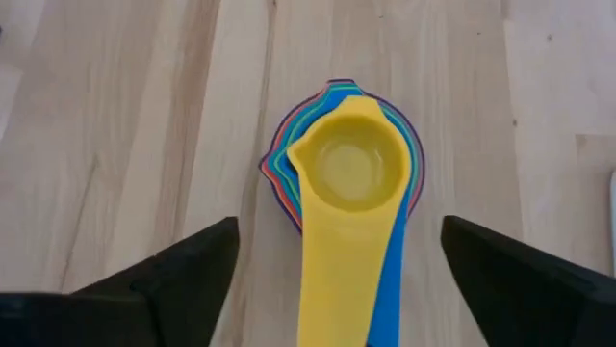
Does the nested measuring cups at [346, 173] lie beyond 27cm of the camera? (yes/no) No
Does the surface at [123, 65] lie beyond 10cm of the camera? (yes/no) Yes
Does the surface at [599, 200] lie beyond 40cm of the camera? (yes/no) No
Does the surface at [578, 82] lie beyond 10cm of the camera? (yes/no) Yes
Does the surface at [180, 47] lie beyond 60cm of the camera? (yes/no) No
Does the surface at [578, 33] lie beyond 10cm of the camera? (yes/no) Yes
